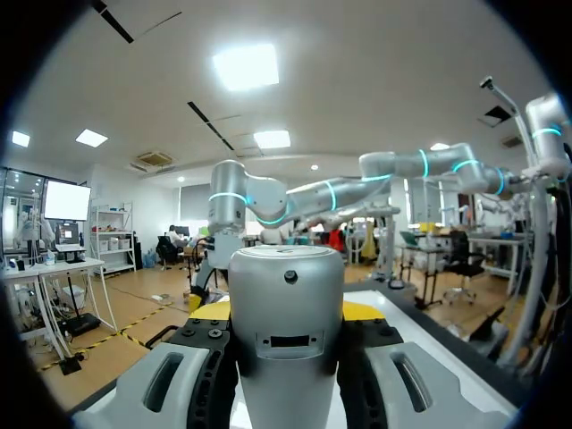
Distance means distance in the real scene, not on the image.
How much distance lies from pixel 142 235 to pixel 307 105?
5100 millimetres

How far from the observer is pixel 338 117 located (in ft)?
8.31

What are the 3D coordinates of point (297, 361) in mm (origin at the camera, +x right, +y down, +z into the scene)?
(3, 61, 66)

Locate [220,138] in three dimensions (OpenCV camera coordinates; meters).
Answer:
(-1.263, -1.484, 3.022)

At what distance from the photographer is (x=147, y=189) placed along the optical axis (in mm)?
4288

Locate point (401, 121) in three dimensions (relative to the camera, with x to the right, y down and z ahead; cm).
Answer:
(181.8, -162.3, 239.2)

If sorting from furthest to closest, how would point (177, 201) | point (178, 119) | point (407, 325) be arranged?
point (177, 201) > point (178, 119) > point (407, 325)

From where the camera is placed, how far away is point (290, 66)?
148.5cm

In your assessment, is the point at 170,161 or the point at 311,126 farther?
the point at 170,161

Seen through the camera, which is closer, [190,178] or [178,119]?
[178,119]

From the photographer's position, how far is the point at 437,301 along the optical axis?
1702 millimetres

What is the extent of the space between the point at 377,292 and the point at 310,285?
2.327 feet

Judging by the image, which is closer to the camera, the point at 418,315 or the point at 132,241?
the point at 418,315

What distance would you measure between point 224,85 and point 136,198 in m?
4.21

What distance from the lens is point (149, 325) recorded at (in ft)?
4.56

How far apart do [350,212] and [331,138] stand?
7.269ft

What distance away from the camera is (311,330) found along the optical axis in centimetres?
6.8

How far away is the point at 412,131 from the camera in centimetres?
264.2

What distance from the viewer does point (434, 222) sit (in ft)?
13.01

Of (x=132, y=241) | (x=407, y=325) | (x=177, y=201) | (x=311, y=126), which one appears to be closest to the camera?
(x=407, y=325)

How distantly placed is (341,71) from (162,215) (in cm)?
574.4

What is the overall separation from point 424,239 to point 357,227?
184.4cm

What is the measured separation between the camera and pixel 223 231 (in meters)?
0.42
